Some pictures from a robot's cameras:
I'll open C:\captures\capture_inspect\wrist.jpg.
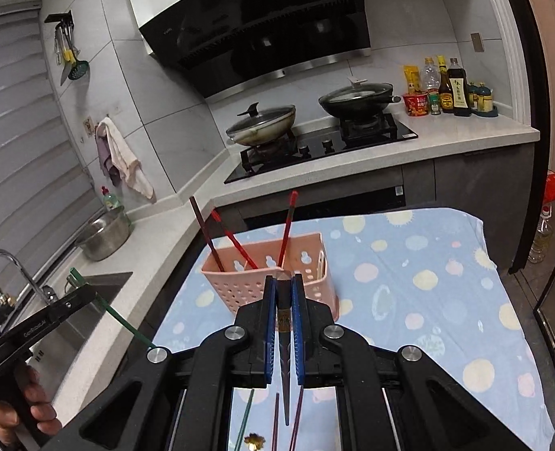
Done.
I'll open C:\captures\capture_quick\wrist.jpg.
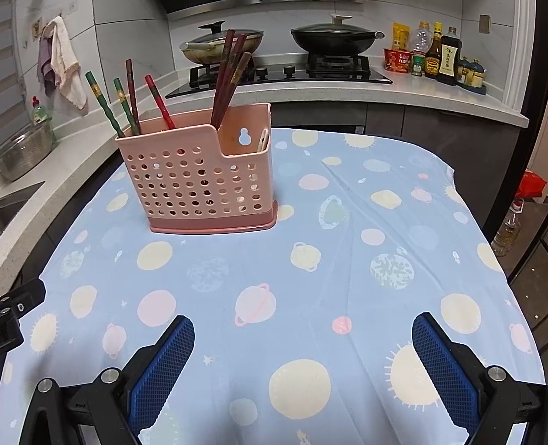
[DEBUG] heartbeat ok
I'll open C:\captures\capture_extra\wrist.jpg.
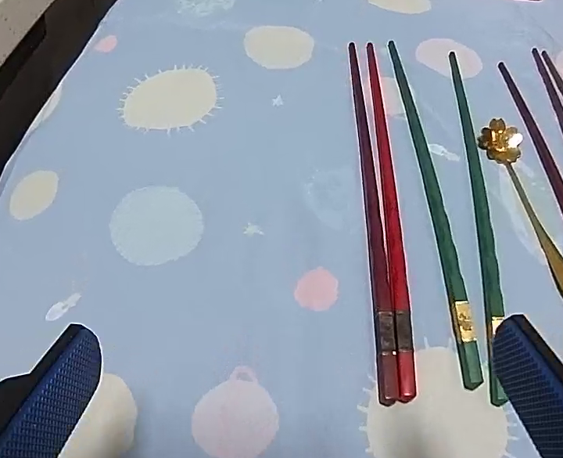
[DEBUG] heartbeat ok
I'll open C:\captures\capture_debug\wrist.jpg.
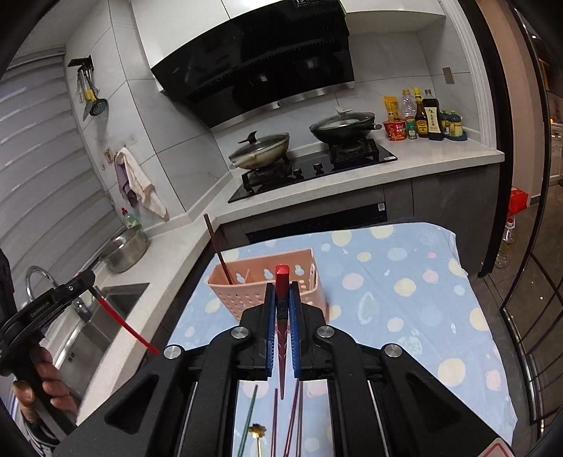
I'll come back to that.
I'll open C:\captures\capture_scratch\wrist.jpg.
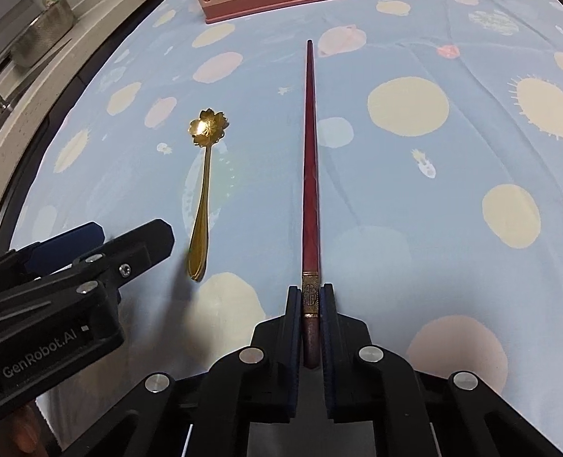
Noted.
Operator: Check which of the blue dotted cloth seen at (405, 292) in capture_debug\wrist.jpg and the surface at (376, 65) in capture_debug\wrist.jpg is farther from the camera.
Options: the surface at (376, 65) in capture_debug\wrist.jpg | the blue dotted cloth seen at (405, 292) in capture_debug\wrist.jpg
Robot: the surface at (376, 65) in capture_debug\wrist.jpg
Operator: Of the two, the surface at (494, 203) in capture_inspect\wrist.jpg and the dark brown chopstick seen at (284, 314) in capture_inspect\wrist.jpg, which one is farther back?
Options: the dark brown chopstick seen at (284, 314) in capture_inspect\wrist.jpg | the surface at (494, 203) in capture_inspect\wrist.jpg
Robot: the surface at (494, 203) in capture_inspect\wrist.jpg
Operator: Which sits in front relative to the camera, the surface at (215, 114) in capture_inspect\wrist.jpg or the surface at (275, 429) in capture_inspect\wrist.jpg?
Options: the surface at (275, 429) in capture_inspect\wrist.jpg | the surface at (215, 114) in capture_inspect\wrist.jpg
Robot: the surface at (275, 429) in capture_inspect\wrist.jpg
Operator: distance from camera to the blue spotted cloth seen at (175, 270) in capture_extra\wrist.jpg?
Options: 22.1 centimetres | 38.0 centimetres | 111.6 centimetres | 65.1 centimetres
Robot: 22.1 centimetres
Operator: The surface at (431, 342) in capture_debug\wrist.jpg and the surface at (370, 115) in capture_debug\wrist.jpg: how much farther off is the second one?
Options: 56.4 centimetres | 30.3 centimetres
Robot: 56.4 centimetres
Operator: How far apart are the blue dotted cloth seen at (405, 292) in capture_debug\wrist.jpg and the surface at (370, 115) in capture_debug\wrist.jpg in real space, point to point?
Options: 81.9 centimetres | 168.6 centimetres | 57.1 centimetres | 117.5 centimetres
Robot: 81.9 centimetres
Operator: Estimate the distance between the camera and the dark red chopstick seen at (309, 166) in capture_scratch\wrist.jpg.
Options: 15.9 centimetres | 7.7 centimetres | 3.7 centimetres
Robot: 15.9 centimetres
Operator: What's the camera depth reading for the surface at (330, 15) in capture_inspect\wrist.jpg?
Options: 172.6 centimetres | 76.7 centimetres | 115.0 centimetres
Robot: 76.7 centimetres
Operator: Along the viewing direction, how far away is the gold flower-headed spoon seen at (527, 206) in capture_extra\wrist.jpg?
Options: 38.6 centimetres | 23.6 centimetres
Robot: 23.6 centimetres
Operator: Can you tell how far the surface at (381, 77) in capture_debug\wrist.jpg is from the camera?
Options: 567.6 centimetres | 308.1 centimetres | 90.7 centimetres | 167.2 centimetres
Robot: 90.7 centimetres
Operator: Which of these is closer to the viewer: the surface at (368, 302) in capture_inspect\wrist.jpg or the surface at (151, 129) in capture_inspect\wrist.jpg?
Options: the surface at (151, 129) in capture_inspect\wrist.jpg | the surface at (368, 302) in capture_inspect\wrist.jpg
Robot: the surface at (368, 302) in capture_inspect\wrist.jpg
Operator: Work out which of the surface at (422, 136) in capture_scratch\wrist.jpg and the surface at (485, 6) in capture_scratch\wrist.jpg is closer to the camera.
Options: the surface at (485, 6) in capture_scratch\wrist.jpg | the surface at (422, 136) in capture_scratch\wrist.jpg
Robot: the surface at (422, 136) in capture_scratch\wrist.jpg
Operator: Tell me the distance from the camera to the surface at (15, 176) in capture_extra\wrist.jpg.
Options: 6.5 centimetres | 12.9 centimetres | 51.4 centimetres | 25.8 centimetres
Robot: 25.8 centimetres
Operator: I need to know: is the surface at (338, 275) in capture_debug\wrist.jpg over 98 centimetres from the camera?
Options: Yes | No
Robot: No
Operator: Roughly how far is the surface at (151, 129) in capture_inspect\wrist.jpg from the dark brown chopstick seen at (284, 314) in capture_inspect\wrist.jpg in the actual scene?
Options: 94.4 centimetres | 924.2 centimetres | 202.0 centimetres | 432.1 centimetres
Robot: 94.4 centimetres
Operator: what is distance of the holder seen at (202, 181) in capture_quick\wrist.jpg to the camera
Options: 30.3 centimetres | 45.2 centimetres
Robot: 30.3 centimetres
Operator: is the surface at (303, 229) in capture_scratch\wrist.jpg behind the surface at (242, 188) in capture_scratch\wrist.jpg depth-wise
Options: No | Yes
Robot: No
